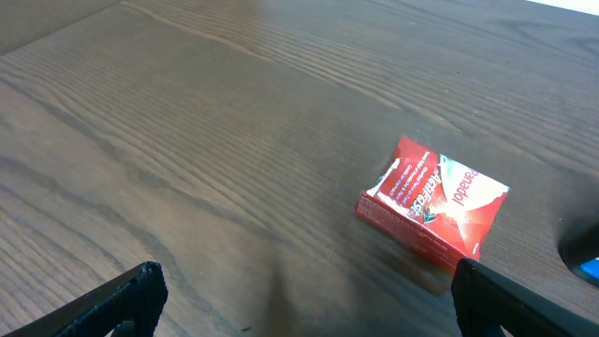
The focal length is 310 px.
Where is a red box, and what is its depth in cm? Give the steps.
Location: (433, 200)
Edge pixels: (379, 179), (486, 232)
Apparent size = √((486 - 379)² + (232 - 179)²) = 119 px
Actual size ≈ 7.5 cm
Depth = focal length × actual size / apparent size = 310 × 7.5 / 119 = 19.5 cm
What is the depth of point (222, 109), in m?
0.308
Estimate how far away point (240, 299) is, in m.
0.198
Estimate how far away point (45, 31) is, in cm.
39.9
